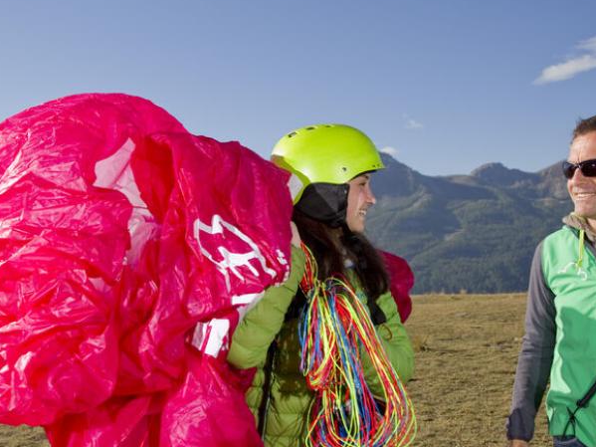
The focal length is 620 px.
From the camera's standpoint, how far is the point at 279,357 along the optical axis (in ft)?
8.34

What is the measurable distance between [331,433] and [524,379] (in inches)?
53.7

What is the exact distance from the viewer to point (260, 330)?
202 centimetres

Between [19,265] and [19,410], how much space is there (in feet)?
1.37

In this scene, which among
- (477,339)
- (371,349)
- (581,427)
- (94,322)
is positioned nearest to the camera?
(94,322)

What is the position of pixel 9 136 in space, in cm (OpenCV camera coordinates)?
(-89, -27, 186)

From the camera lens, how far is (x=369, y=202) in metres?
2.69

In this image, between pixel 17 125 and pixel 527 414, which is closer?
pixel 17 125

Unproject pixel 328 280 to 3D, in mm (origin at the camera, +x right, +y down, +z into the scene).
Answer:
(122, 228, 2478)

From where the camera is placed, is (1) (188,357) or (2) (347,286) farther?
(2) (347,286)

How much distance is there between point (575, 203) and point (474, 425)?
184 inches

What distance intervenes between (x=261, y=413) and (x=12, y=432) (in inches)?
268

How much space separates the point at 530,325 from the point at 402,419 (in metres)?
1.25

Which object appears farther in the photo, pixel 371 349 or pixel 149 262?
pixel 371 349

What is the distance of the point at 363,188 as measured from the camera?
8.96 ft

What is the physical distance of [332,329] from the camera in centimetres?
231

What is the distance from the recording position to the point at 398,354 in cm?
245

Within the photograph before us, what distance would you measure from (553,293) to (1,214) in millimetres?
2657

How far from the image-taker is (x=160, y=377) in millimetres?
1850

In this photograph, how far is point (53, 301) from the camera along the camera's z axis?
168 centimetres

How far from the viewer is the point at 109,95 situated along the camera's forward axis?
6.61ft

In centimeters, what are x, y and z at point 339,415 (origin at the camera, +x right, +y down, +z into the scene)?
(16, 76, 245)

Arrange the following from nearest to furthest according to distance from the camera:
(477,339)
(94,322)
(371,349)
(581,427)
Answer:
(94,322), (371,349), (581,427), (477,339)
